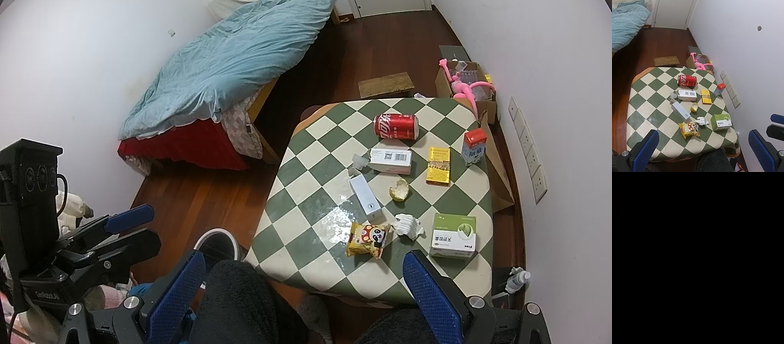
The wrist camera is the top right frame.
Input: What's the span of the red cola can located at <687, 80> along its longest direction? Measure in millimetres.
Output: Roughly 117 mm
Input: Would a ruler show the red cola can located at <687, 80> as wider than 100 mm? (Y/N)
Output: N
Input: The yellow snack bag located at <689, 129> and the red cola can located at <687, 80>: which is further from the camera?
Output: The red cola can
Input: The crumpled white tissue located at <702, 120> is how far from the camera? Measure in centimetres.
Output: Roughly 52.9 cm
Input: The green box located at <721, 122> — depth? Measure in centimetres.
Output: Roughly 53.0 cm
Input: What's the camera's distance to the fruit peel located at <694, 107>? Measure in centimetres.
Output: Roughly 58.6 cm
